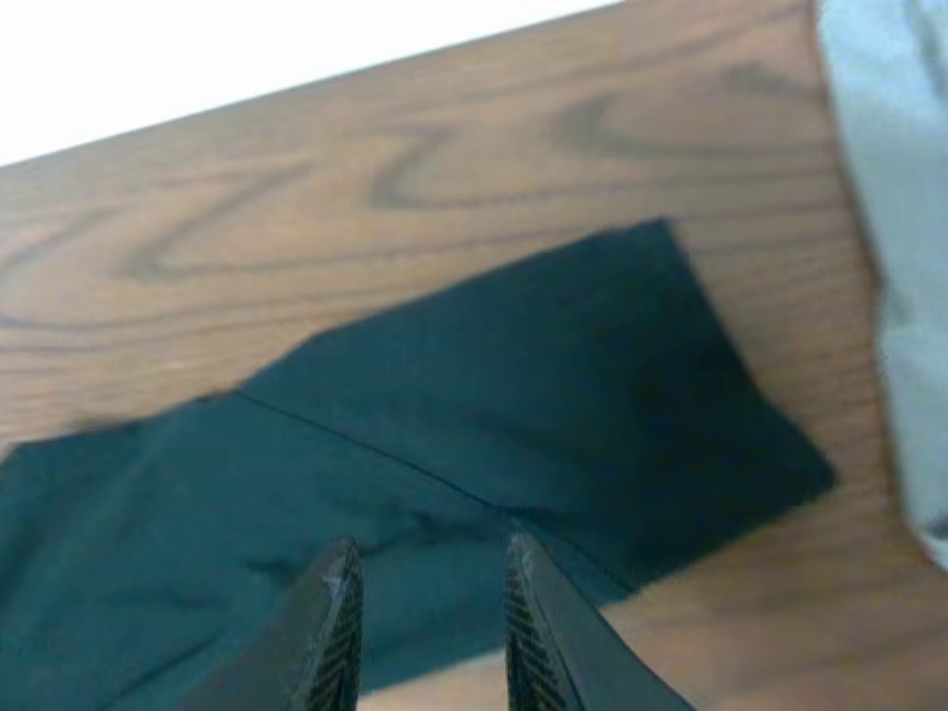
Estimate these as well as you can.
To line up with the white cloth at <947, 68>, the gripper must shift right.
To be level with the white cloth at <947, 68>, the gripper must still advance 185 millimetres.
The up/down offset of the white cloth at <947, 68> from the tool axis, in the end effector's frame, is 70 millimetres up.
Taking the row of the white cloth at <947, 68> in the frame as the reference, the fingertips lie below it.
